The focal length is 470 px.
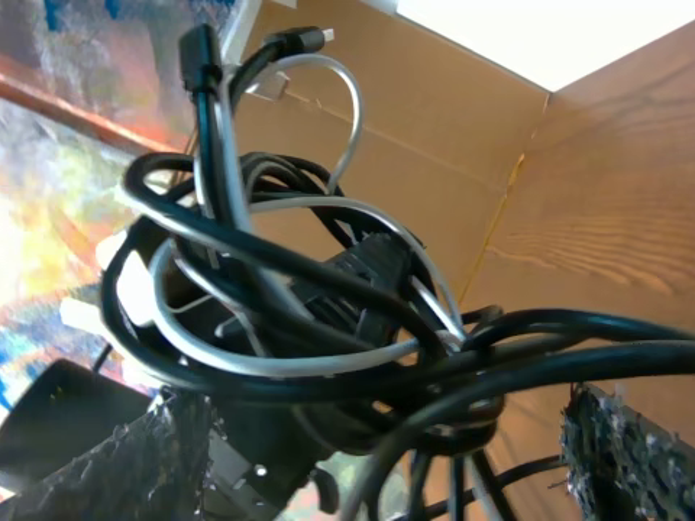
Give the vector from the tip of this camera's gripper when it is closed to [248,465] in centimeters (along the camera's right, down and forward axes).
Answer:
(-4.1, 4.0, 7.8)

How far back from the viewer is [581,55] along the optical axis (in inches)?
29.51

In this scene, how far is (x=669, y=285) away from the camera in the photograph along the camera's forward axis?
0.435 meters

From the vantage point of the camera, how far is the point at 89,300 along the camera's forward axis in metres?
0.911

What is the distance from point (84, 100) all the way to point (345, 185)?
19.65 inches

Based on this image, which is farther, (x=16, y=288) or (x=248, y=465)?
(x=16, y=288)

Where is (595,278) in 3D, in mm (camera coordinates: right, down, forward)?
(302, 22, 551)

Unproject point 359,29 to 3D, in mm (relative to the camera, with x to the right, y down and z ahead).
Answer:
(25, -439, 887)

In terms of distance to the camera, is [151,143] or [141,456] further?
[151,143]

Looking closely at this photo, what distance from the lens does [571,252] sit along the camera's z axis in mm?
623

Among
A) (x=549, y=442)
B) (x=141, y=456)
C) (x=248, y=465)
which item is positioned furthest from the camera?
(x=549, y=442)

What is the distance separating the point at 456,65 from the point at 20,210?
0.860 meters

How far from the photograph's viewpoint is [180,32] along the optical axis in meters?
0.876

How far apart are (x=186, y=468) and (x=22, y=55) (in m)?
1.036

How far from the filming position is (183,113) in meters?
0.889

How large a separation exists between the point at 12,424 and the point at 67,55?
0.871 metres

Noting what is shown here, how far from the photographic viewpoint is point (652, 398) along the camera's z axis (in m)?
0.403

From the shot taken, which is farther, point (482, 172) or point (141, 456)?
point (482, 172)

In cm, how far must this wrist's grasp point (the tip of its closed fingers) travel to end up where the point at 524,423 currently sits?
55.2

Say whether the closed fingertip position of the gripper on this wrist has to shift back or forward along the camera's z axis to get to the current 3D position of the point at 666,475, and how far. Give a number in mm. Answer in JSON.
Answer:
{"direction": "back", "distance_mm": 34}

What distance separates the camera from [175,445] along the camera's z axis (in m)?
0.084

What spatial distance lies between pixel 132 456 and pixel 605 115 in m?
0.776

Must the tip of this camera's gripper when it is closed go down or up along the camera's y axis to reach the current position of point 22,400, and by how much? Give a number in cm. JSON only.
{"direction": "down", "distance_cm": 2.8}

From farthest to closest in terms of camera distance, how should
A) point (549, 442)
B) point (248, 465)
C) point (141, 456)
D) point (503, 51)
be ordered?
point (503, 51)
point (549, 442)
point (248, 465)
point (141, 456)

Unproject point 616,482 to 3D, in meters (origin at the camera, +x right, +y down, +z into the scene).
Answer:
(0.040, 0.033, 0.067)

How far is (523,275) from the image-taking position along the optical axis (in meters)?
0.730

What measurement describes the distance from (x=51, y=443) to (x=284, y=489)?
0.375ft
